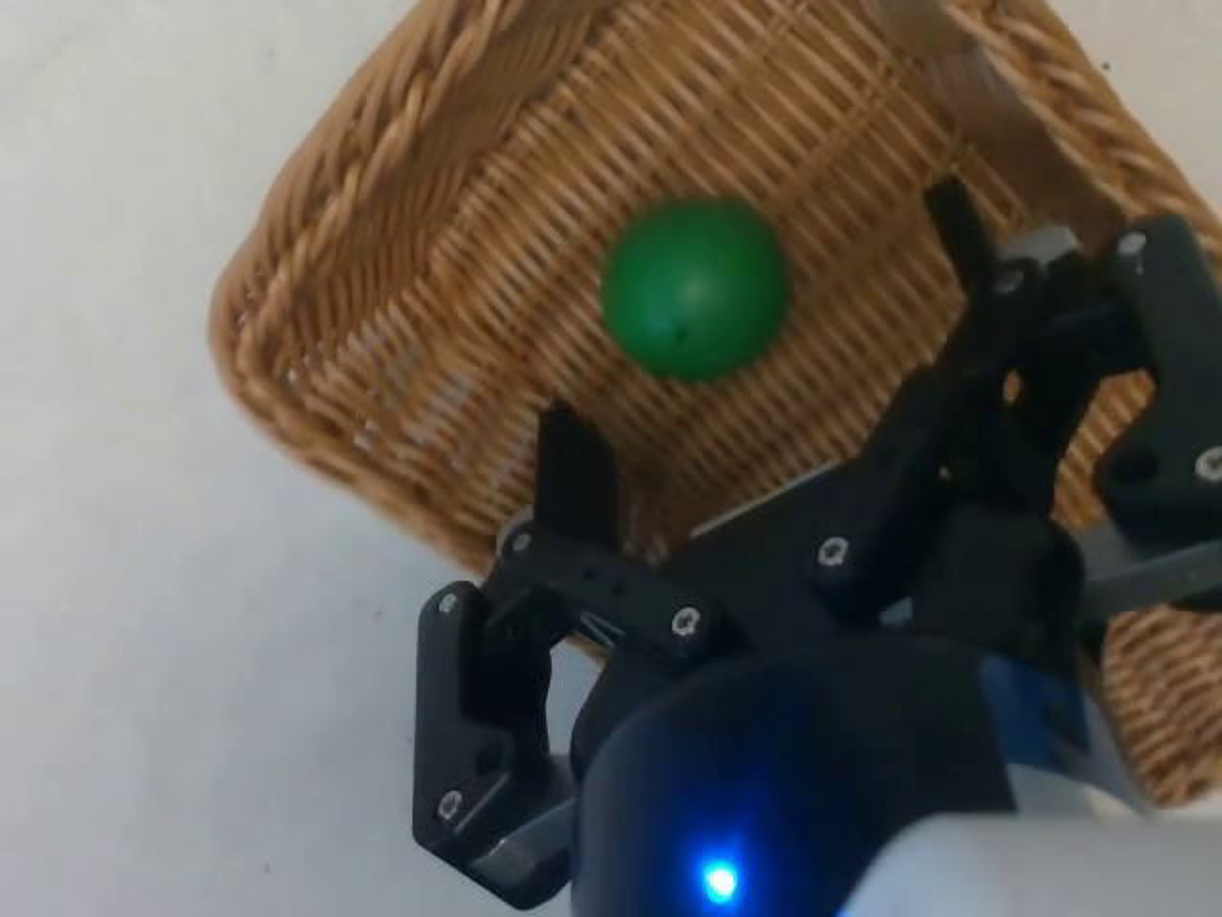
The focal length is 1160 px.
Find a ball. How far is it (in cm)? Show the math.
Position in the image: (697, 287)
Edge pixels: (600, 290), (791, 290)
Size in pixels = 791 - 600 = 191 px
Actual size ≈ 4.5 cm
Depth = focal length * actual size / size in pixels = 1160 * 4.5 / 191 = 27.3 cm
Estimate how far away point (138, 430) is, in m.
0.361
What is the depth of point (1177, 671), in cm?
34.8
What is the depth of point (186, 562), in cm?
39.4
